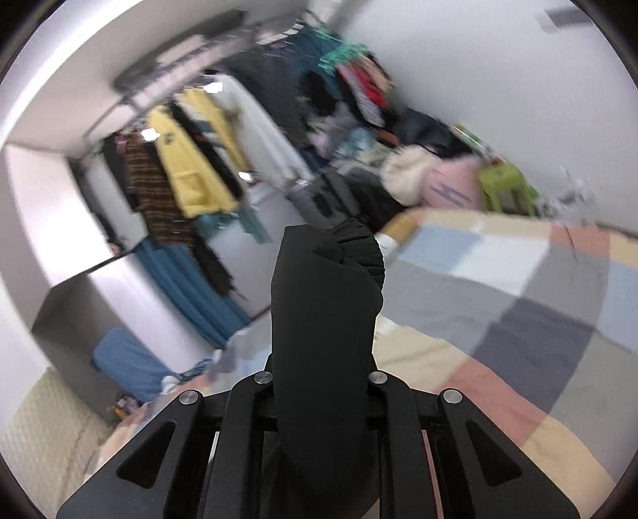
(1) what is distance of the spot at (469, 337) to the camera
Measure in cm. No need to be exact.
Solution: 35 centimetres
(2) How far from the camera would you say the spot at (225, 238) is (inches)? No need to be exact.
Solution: 77 inches
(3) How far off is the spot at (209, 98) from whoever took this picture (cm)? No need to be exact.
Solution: 93 centimetres
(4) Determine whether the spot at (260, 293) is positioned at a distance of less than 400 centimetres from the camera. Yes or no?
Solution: Yes
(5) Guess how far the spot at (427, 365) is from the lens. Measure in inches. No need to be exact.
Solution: 14 inches
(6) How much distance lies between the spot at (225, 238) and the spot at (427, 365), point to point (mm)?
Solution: 1900 millimetres
